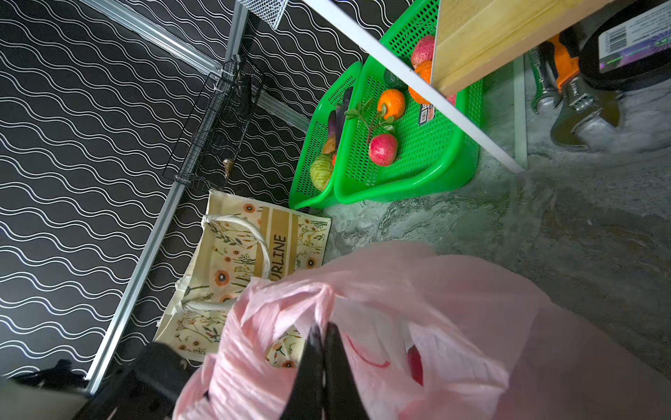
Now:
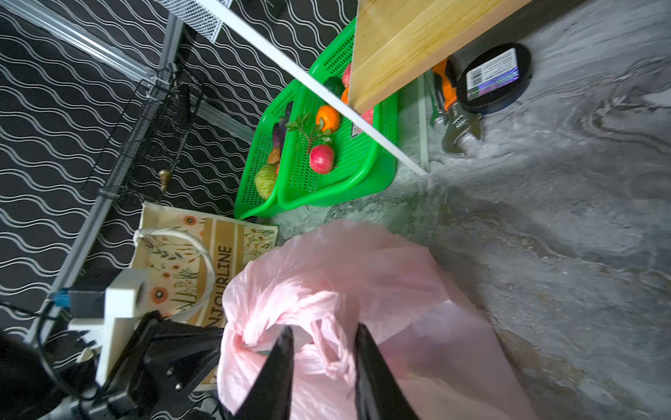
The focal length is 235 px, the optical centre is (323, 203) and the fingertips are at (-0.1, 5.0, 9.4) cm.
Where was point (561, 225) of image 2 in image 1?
out of view
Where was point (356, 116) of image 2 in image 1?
[441, 99]
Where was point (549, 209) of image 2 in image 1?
out of view
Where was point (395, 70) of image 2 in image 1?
[506, 36]
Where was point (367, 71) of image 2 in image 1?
[460, 41]
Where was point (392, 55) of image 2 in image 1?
[502, 17]
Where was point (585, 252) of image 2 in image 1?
out of view
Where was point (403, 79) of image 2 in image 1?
[519, 46]
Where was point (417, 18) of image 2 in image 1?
out of view
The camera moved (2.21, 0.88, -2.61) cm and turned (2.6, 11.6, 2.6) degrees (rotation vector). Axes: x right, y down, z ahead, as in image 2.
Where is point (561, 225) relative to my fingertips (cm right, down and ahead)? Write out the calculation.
Match in image 1: out of view, so can't triangulate
Estimated depth ≈ 22.0 cm
Right of the camera ≈ 22.4 cm
Down from the camera ≈ 1.9 cm
Offset = (right, down, depth) − fingertips = (22.4, 1.9, 22.0) − (-0.1, 5.0, 9.4) = (22.5, -3.1, 12.6) cm
Would the fingertips close on that exact spot? no
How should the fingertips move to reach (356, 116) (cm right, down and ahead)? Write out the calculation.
Match in image 1: (441, 99)
Lens distortion: small
Without the rotation = (441, 99) rotated by (-2.6, -11.6, -2.6) degrees = (381, 115)
Disparity in x = 381 − 356 = 25 px
Pixels from centre = 381 − 323 = 58 px
Depth = (focal length × move right − pixels from centre × move ahead) ÷ disparity = (235 × 2.21 − 58 × (-2.61)) ÷ 25 = (519.35 − (-151.38)) ÷ 25 = 670.73 ÷ 25 = 26.8 cm
Right of the camera ≈ 3.8 cm
Down from the camera ≈ -9.3 cm
Offset = (right, down, depth) − fingertips = (3.8, -9.3, 26.8) − (-0.1, 5.0, 9.4) = (3.9, -14.3, 17.4) cm
Would the fingertips close on that exact spot? no
